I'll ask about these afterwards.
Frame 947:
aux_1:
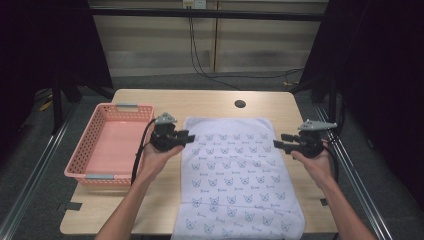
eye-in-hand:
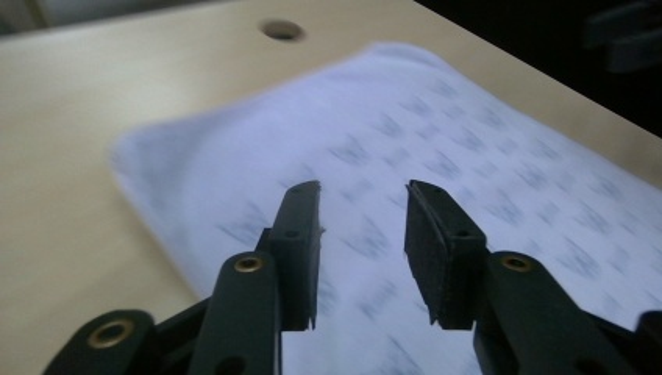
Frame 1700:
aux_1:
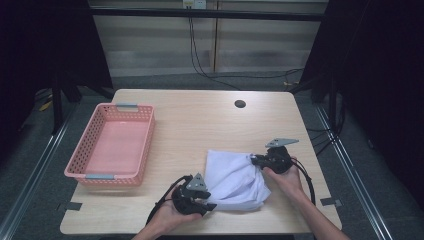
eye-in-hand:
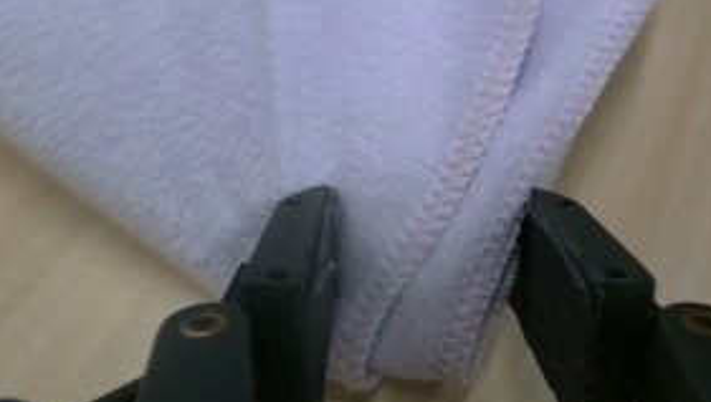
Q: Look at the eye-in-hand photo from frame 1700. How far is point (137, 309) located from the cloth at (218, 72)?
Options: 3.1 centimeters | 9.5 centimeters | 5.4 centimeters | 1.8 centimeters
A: 5.4 centimeters
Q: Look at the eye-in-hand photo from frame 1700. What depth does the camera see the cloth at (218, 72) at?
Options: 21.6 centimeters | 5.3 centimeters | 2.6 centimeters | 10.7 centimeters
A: 10.7 centimeters
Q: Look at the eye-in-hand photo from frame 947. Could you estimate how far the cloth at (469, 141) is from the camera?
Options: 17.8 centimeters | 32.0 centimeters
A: 32.0 centimeters
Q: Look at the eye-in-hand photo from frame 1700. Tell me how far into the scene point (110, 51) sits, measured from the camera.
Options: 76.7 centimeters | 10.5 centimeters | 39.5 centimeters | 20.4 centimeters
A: 10.5 centimeters
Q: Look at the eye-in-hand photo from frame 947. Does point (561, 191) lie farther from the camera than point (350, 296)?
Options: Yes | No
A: Yes
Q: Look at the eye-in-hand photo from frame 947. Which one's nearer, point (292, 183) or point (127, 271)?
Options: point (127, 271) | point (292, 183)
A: point (127, 271)
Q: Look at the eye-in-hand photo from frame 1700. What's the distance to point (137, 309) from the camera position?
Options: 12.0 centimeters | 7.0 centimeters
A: 12.0 centimeters
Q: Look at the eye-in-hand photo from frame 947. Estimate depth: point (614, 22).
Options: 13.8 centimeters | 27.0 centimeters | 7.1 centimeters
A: 27.0 centimeters
